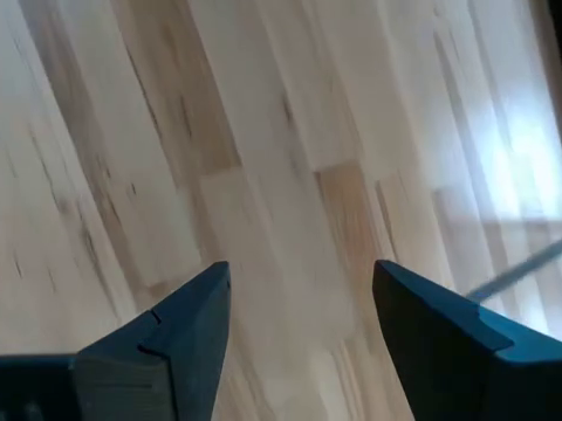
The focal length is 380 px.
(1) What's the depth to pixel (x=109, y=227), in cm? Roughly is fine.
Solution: Somewhere near 21 cm.
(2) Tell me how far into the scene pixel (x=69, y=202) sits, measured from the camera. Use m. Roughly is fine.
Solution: 0.20 m from the camera.
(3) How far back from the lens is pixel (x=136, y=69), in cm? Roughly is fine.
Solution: It's 21 cm away.
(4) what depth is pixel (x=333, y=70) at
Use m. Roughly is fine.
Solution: It's 0.26 m away.
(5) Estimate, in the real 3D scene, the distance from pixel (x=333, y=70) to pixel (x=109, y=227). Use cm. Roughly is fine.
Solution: The distance is about 18 cm.
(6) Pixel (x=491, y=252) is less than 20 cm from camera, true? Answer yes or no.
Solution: no
